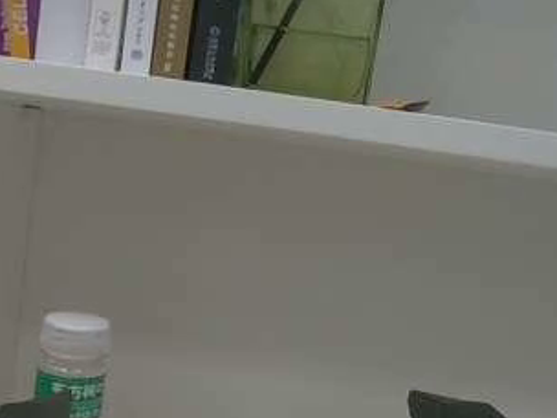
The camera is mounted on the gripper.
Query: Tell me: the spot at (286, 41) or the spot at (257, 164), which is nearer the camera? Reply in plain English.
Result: Comparing the spot at (286, 41) with the spot at (257, 164), the nearer to the camera is the spot at (286, 41).
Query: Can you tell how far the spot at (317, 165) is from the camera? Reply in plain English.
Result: The distance from the camera to the spot at (317, 165) is 24.3 inches.
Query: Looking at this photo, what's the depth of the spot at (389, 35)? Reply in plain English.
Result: The camera sees the spot at (389, 35) at a depth of 24.1 inches.
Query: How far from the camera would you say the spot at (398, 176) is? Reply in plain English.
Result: The distance from the camera to the spot at (398, 176) is 24.5 inches.
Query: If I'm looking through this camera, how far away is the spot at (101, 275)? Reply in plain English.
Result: The image puts the spot at (101, 275) at a depth of 24.3 inches.
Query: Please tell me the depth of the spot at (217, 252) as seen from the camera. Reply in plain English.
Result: The depth of the spot at (217, 252) is 24.4 inches.
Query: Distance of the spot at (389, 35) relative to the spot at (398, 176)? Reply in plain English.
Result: The vector from the spot at (398, 176) to the spot at (389, 35) has a length of 4.6 inches.
